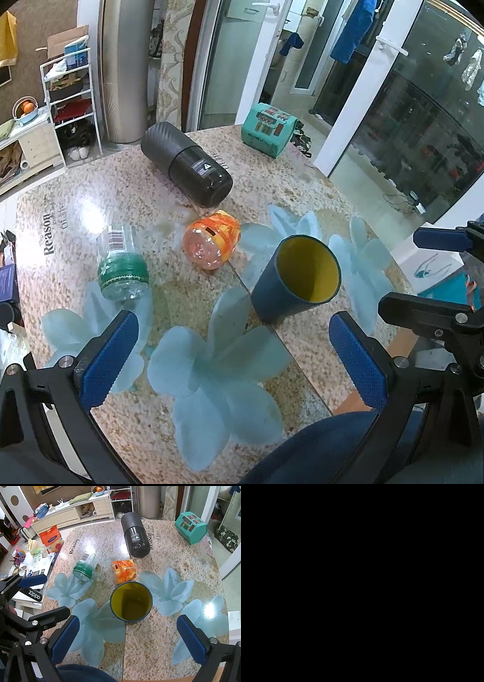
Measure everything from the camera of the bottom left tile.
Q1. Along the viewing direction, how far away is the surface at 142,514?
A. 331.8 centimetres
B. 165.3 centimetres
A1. B. 165.3 centimetres

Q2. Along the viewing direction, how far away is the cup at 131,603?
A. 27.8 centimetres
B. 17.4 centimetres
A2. A. 27.8 centimetres

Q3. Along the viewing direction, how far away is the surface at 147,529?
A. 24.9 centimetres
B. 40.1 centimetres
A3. B. 40.1 centimetres

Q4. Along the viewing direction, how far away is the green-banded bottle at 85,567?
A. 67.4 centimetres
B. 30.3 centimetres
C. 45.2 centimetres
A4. B. 30.3 centimetres

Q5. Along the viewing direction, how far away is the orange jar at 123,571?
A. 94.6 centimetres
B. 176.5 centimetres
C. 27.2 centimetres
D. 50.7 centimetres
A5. C. 27.2 centimetres

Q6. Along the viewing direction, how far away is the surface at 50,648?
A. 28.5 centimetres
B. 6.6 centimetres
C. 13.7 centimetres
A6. B. 6.6 centimetres

